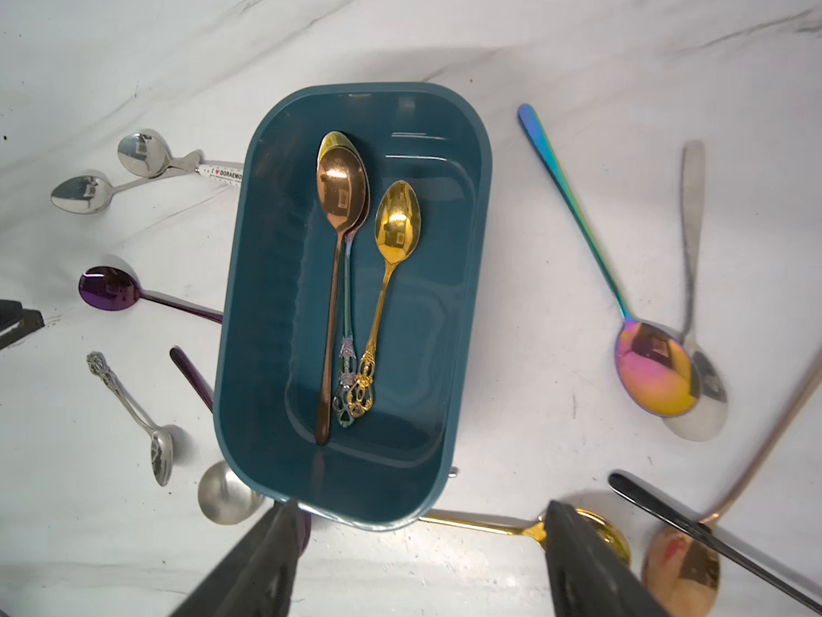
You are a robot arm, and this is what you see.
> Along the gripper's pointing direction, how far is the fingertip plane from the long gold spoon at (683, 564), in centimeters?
6.7
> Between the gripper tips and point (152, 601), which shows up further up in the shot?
The gripper tips.
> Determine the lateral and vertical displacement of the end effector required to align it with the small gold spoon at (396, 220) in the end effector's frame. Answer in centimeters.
left: 1.9, up: 2.6
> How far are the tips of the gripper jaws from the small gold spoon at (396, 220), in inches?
7.8
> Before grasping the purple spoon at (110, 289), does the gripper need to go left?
Yes.
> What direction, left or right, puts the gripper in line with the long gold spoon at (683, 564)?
right
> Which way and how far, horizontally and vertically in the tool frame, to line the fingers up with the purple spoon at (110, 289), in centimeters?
left: 29.4, down: 4.8
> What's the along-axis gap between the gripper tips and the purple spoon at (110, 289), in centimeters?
25.5
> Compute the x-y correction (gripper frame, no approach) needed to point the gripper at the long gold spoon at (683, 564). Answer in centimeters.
right: 14.8, down: 12.4
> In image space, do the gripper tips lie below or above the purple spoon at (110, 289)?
Below.
